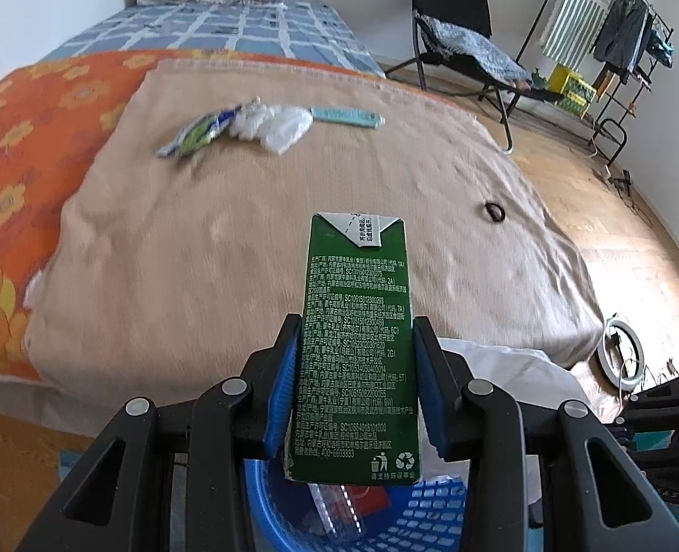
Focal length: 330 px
Of pixel x=279, y=180 and pixel x=169, y=56, the one farther from the camera is pixel x=169, y=56.
A straight line from pixel x=222, y=334 to pixel x=271, y=132 would be 22.3 cm long.
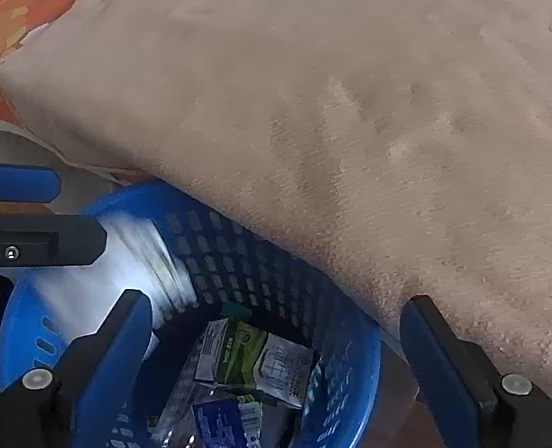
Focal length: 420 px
Of pixel x=369, y=34 and pixel x=217, y=205, the one farther from the camera is pixel x=369, y=34.
A straight line from pixel x=217, y=205 to pixel x=24, y=366 would be 18.6 cm long.
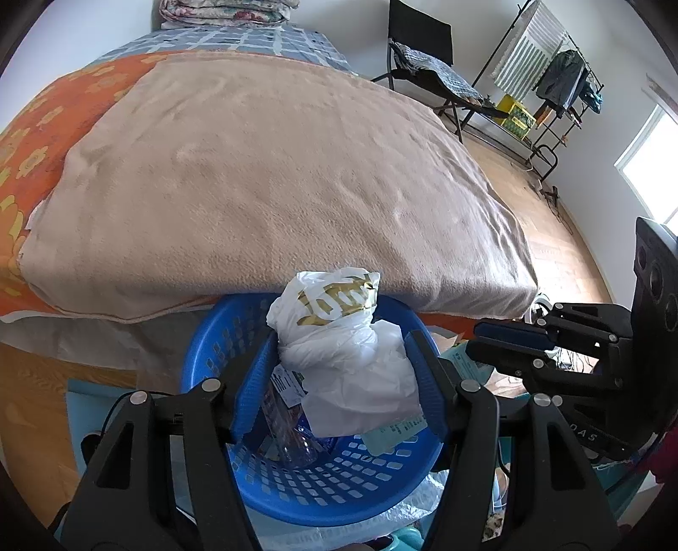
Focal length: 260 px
Of pixel x=165, y=357 and pixel x=440, y=216, the one farther from the camera is pixel x=165, y=357.
A straight line from pixel x=176, y=78 to pixel x=332, y=55 would be 72.8 cm long.
